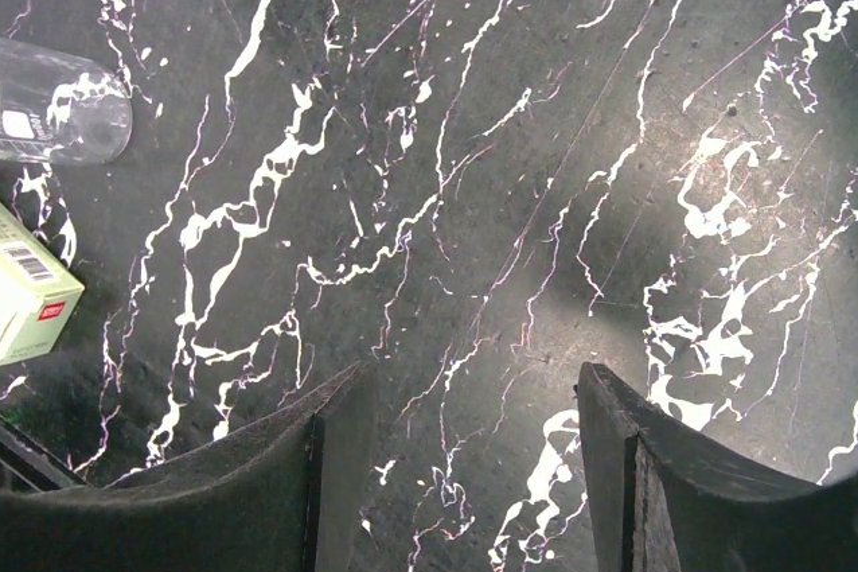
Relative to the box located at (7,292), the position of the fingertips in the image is lower.
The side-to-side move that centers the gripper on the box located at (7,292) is 25 centimetres left.
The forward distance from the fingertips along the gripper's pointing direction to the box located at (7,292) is 12 centimetres.
